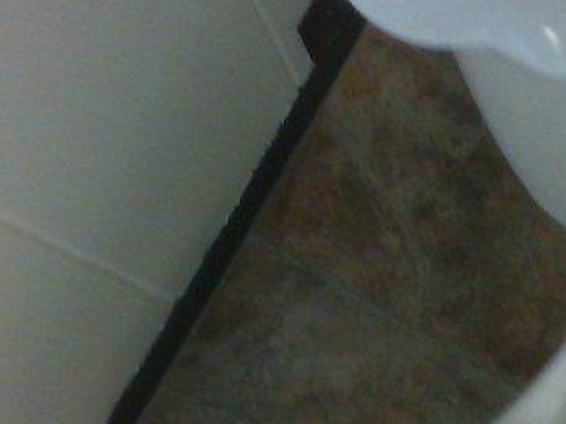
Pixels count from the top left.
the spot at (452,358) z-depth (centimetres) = 87.5
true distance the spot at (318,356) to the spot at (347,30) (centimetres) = 25.7
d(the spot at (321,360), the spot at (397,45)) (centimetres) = 26.1
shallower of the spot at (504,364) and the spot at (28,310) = spot at (28,310)
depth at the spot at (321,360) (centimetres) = 88.7
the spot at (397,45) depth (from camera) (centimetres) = 89.9
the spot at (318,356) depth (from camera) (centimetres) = 88.8
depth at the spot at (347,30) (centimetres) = 84.4
